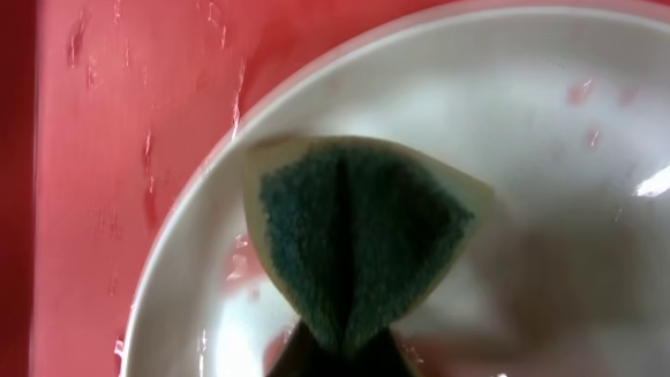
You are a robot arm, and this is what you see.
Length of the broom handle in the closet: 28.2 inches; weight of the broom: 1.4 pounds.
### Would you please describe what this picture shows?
A dark gripper holds a folded sponge with a dark green face and a pale yellowish edge over a shiny white dish on a wet-looking red surface.

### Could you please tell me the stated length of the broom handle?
28.2 inches

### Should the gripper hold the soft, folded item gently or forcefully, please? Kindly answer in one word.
Gently

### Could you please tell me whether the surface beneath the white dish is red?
Yes, it is red.

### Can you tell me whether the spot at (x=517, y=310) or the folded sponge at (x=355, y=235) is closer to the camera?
The folded sponge at (x=355, y=235) is the nearer one.

